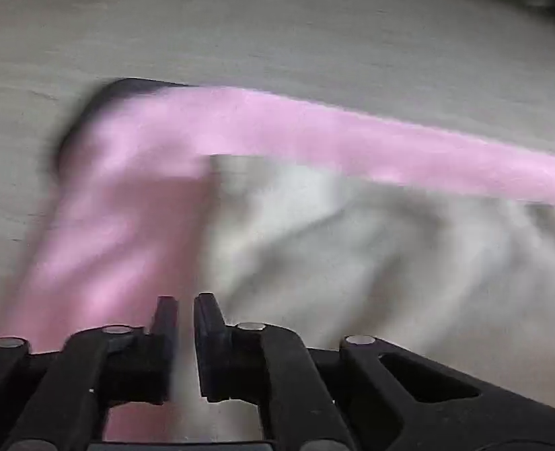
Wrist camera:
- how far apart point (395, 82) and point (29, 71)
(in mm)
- 870 millimetres
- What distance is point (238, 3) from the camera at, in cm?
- 137.9 centimetres
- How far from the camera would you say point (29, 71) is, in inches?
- 41.9 inches
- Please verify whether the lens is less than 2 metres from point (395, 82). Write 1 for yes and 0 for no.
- 1
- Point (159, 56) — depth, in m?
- 1.129 metres
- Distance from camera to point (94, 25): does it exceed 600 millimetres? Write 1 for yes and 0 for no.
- 1
